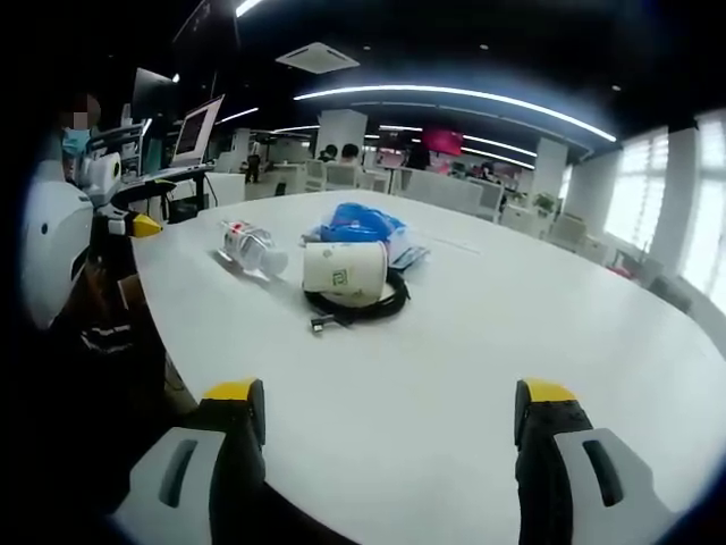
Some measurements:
Question: the depth at the cup near (344, 270) (metres)? No need to be exact.
Answer: Estimated at 0.25 meters.

Question: the depth at the bottle near (254, 248) (metres)? No need to be exact.
Answer: Estimated at 0.29 meters.

Question: the depth at the blue packet near (359, 223) (metres)? No need to be exact.
Answer: Estimated at 0.42 meters.

